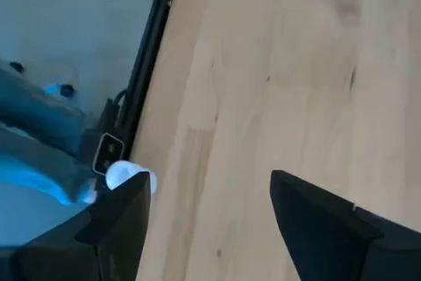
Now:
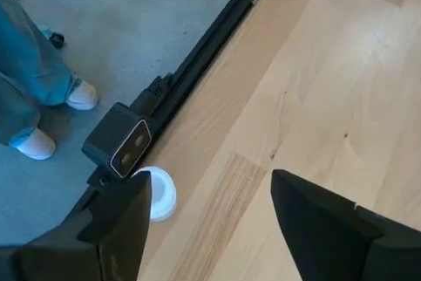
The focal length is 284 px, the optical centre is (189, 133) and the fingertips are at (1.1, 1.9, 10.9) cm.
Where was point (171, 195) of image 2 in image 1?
[154, 182]
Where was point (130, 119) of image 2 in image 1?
[97, 136]
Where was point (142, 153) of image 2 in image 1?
[121, 157]
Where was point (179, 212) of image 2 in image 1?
[161, 188]
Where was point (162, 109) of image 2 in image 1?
[127, 119]
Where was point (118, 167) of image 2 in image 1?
[101, 170]
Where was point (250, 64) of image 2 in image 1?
[180, 55]
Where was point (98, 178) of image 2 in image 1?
[100, 183]
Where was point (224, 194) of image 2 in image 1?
[189, 163]
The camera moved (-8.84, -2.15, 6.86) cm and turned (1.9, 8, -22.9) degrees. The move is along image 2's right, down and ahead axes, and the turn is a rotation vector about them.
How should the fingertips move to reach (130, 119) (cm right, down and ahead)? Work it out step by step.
In image 1: (97, 136)
Lens distortion: small
With the camera's turn undone = (97, 136) rotated by (-1.9, -8, 22.9) degrees = (57, 99)
Parallax in x = 57 - 130 = -73 px
Pixels from centre = 57 - 189 = -132 px
Depth = (focal length * move right - pixels from centre * move ahead) / parallax = (284 * (-8.84) - (-132) * 6.86) / (-73) = (-2510.56 - (-905.52)) / (-73) = -1605.04 / (-73) = 22.0 cm
Right of the camera = (x - centre x) * depth / focal length = (130 - 189) * 22.0 / 284 = -4.6 cm
Down from the camera = (y - centre y) * depth / focal length = (119 - 133) * 22.0 / 284 = -1.1 cm
Offset = (right, down, depth) - fingertips = (-4.6, -1.1, 22.0) - (1.1, 1.9, 10.9) = (-5.7, -3.0, 11.1) cm
If I closed now, would that point be between the fingertips? no
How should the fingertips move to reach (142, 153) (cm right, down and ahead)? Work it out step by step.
In image 1: (121, 157)
Lens distortion: small
With the camera's turn undone = (121, 157) rotated by (-1.9, -8, 22.9) degrees = (72, 130)
Parallax in x = 72 - 142 = -70 px
Pixels from centre = 72 - 189 = -117 px
Depth = (focal length * move right - pixels from centre * move ahead) / parallax = (284 * (-8.84) - (-117) * 6.86) / (-70) = (-2510.56 - (-802.62)) / (-70) = -1707.94 / (-70) = 24.4 cm
Right of the camera = (x - centre x) * depth / focal length = (142 - 189) * 24.4 / 284 = -4.0 cm
Down from the camera = (y - centre y) * depth / focal length = (153 - 133) * 24.4 / 284 = 1.7 cm
Offset = (right, down, depth) - fingertips = (-4.0, 1.7, 24.4) - (1.1, 1.9, 10.9) = (-5.1, -0.2, 13.5) cm
If I closed now, would that point be between the fingertips? no
